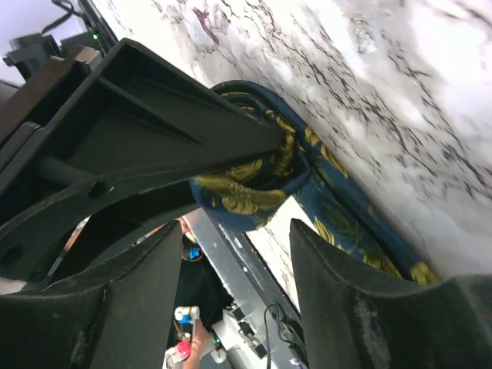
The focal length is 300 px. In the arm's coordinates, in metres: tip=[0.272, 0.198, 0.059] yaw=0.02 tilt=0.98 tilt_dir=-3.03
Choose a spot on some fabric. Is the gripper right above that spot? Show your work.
Fabric: at (243, 196)
Spot straight below the gripper: (235, 225)
Error right in the picture ~ -0.002 m
Error up in the picture ~ 0.019 m
Picture right, in the arm's axes = (cos(yaw), sin(yaw)) = (cos(0.02), sin(0.02)) = (1.000, 0.020)
Picture up, in the arm's axes = (-sin(yaw), cos(yaw)) = (-0.020, 1.000)
Move = error right * picture right + error up * picture up = -0.002 * (1.000, 0.020) + 0.019 * (-0.020, 1.000) = (-0.002, 0.019) m
New position = tip + move = (0.272, 0.198) + (-0.002, 0.019) = (0.270, 0.217) m
Length of the move = sqrt((-0.002)**2 + 0.019**2) = 0.019 m
Lined up (within 0.02 m)? 0.019 < 0.02, so yes
